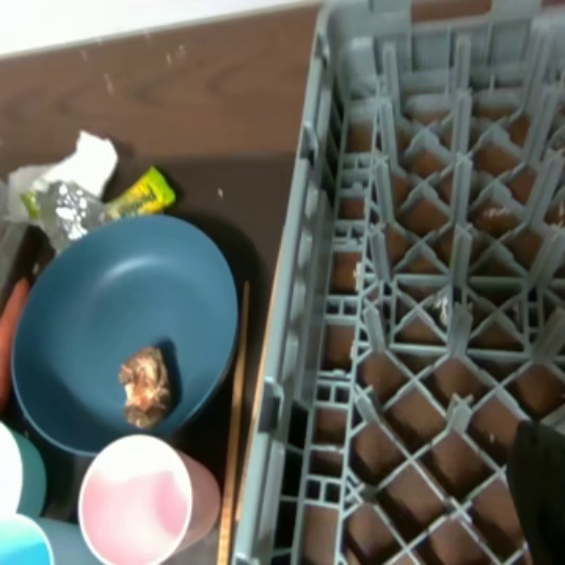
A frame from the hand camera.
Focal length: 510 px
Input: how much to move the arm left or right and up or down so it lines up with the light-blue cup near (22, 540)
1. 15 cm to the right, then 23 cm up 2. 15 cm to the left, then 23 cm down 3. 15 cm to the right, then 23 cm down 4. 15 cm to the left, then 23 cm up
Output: 2
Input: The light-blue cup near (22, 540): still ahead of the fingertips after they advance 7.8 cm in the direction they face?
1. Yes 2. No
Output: 1
